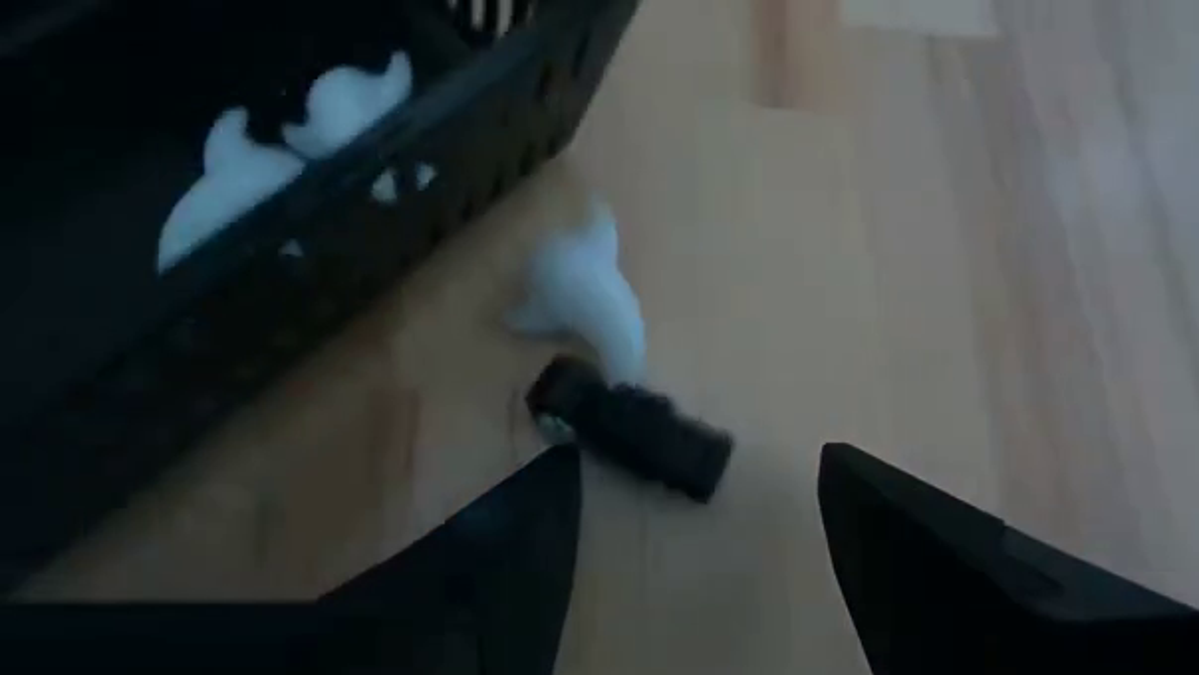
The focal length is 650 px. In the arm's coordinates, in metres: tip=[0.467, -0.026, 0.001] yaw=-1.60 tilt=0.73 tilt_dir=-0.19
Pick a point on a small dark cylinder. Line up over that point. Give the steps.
Small dark cylinder: at (632, 425)
Going straight down, the gripper lands at: (696, 474)
Gap right in the picture ≈ -0.012 m
Gap up in the picture ≈ 0.009 m
Picture right, in the arm's axes = (cos(yaw), sin(yaw)) = (cos(-1.60), sin(-1.60)) = (-0.029, -1.000)
Picture up, in the arm's axes = (-sin(yaw), cos(yaw)) = (1.000, -0.029)
Move = gap right × picture right + gap up × picture up = -0.012 × (-0.029, -1.000) + 0.009 × (1.000, -0.029) = (0.009, 0.012) m
Goal = tip + move = (0.467, -0.026) + (0.009, 0.012) = (0.476, -0.014) m
Length of the move = √(0.009² + 0.012²) = 0.015 m
Already lined up (within 0.02 m)? 0.015 < 0.02, so yes
